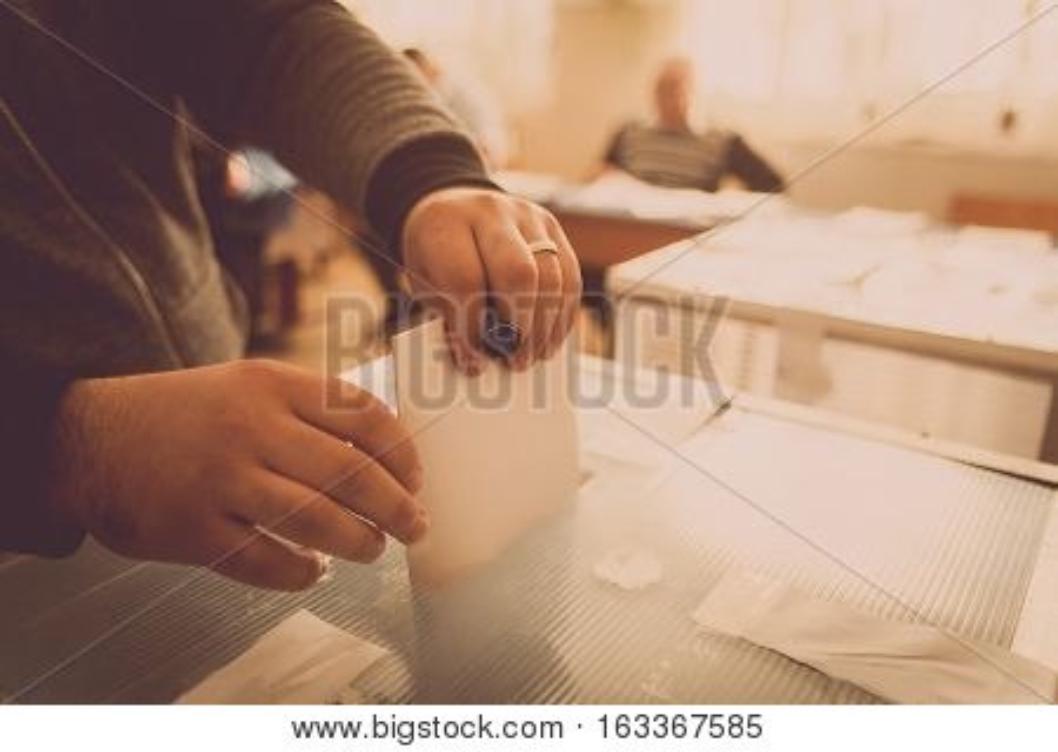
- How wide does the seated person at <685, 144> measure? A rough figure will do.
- ~43 cm.
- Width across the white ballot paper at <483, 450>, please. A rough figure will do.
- ~10 cm.
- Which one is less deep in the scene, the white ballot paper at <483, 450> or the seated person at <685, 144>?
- The white ballot paper.
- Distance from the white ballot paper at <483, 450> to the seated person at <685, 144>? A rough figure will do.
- ~246 cm.
